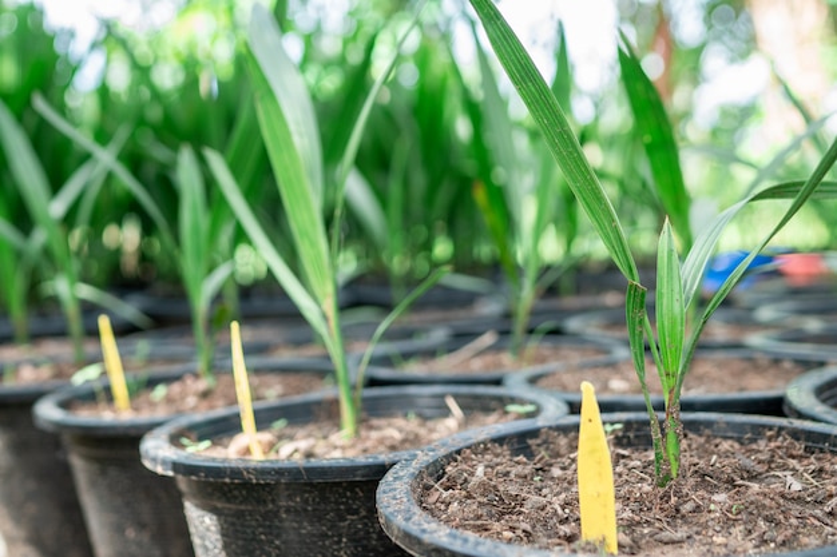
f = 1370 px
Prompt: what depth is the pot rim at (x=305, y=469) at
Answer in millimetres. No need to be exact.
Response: around 925 millimetres

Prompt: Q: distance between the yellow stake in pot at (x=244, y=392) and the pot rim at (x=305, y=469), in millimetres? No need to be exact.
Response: around 94 millimetres

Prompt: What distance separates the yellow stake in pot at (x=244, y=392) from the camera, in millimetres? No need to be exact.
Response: around 990 millimetres

